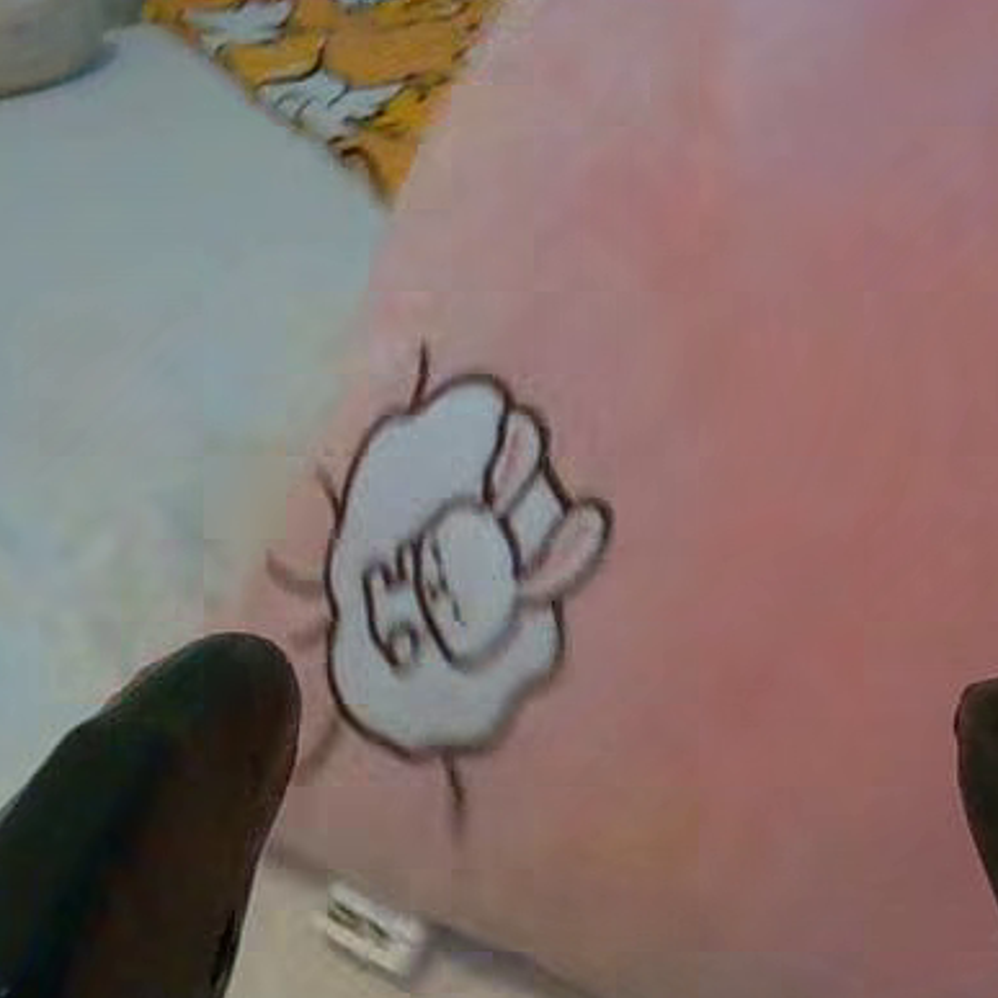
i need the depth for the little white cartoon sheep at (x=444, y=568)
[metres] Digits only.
0.223

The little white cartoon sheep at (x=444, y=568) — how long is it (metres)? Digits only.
0.081

